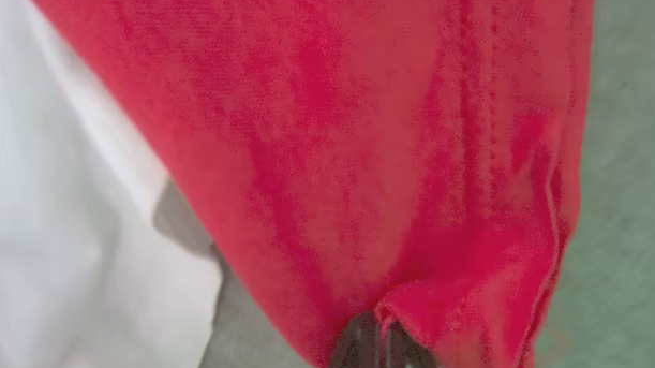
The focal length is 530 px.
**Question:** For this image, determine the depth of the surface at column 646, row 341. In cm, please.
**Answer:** Roughly 11.5 centimetres.

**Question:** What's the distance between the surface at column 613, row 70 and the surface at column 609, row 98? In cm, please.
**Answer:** Roughly 0.5 centimetres.

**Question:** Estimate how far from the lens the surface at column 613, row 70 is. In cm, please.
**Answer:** Roughly 10.5 centimetres.

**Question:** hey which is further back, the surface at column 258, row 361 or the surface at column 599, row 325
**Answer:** The surface at column 258, row 361.

